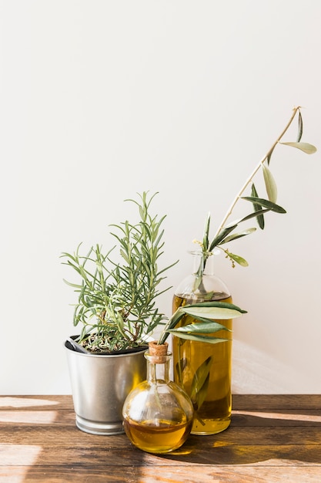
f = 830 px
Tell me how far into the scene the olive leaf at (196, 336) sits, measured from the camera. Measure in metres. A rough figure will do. The scene depth at the olive leaf at (196, 336) is 1.12 m.
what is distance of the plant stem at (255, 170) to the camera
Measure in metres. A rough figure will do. The distance between the camera and the plant stem at (255, 170) comes out to 1.21 m.
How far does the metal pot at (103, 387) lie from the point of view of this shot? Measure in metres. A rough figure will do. From the lens, the metal pot at (103, 387) is about 1.16 m away.
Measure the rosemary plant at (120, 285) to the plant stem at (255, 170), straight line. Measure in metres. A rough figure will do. The 3D distance between the rosemary plant at (120, 285) and the plant stem at (255, 170) comes to 0.26 m.
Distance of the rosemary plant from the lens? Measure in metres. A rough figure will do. The picture puts the rosemary plant at a depth of 1.20 m.
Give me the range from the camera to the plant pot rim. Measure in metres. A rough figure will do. Seen from the camera, the plant pot rim lies at a depth of 1.17 m.
